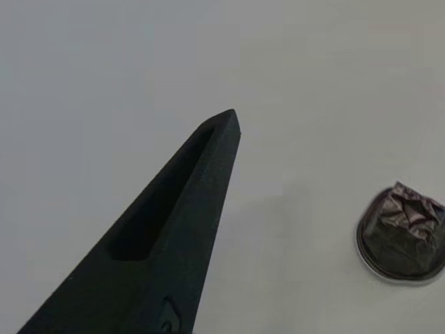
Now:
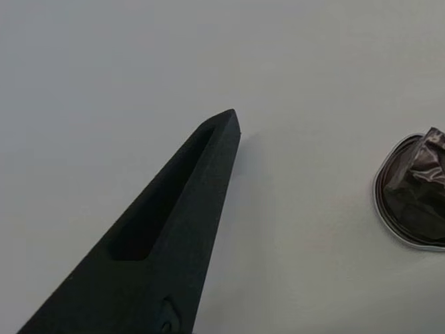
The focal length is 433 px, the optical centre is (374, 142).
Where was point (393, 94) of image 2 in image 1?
[370, 153]
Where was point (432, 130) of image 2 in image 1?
[397, 183]
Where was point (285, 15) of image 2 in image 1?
[280, 91]
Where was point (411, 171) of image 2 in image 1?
[380, 218]
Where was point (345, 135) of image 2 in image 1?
[331, 189]
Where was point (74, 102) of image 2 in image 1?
[107, 170]
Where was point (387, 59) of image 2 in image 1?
[365, 124]
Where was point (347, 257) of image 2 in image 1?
[334, 292]
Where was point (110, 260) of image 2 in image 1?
on the gripper
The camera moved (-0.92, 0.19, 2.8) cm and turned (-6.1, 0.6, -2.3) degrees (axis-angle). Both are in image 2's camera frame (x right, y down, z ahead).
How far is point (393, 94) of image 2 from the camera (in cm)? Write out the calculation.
Same point in image 1: (370, 153)
Lens distortion: small
With the camera's turn undone = (370, 153) rotated by (6.1, -0.6, 2.3) degrees = (366, 107)
Disparity in x = 366 - 393 = -27 px
Pixels from centre = 366 - 374 = -8 px
Depth = (focal length * move right - pixels from centre * move ahead) / disparity = (433 * (-0.92) - (-8) * 2.8) / (-27) = (-398.36 - (-22.4)) / (-27) = -375.96 / (-27) = 13.9 cm
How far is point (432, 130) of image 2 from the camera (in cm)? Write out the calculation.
Same point in image 1: (397, 183)
Lens distortion: small
With the camera's turn undone = (397, 183) rotated by (6.1, -0.6, 2.3) degrees = (392, 138)
Disparity in x = 392 - 432 = -40 px
Pixels from centre = 392 - 374 = 18 px
Depth = (focal length * move right - pixels from centre * move ahead) / disparity = (433 * (-0.92) - 18 * 2.8) / (-40) = (-398.36 - 50.4) / (-40) = -448.76 / (-40) = 11.2 cm
